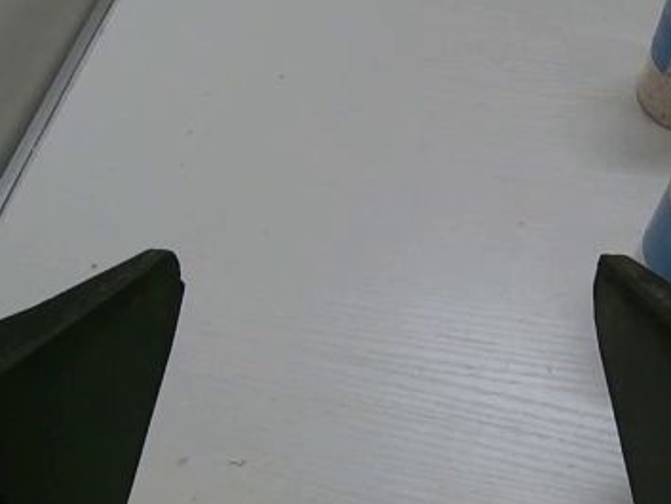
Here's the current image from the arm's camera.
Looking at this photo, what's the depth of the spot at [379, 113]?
It's 466 mm away.

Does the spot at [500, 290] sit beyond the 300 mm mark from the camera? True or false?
True.

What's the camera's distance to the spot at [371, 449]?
The spot at [371, 449] sits about 375 mm away.

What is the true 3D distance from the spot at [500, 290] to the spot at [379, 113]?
It's about 140 mm.

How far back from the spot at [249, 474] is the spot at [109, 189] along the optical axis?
The gap is 86 mm.

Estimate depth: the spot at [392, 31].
Close to 495 mm.

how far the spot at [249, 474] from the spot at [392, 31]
I'd say 293 mm.

